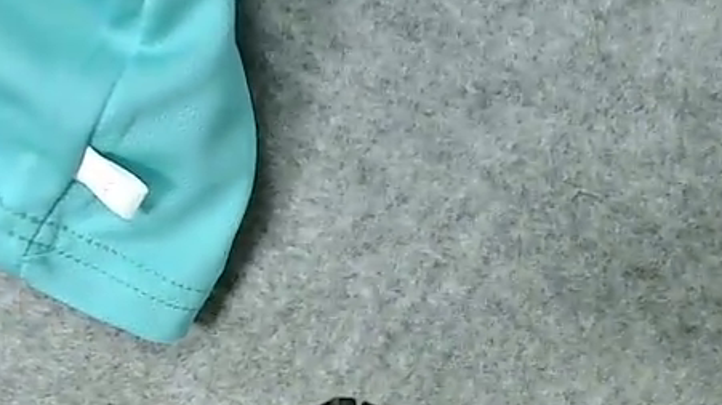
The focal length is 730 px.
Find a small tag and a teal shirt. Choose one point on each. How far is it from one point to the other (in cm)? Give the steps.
Small tag: at (112, 183), depth ≈ 18.2 cm
Teal shirt: at (53, 42), depth ≈ 17.6 cm
Difference in the image plane ≈ 3.5 cm
Depth difference = 18.2 − 17.6 = 0.6 cm
Distance = √(difference in the image plane² + depth difference²) = √(3.5² + 0.6²) = 3.6 cm
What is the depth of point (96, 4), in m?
0.174
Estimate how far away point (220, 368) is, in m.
0.233
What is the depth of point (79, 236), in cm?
19.6
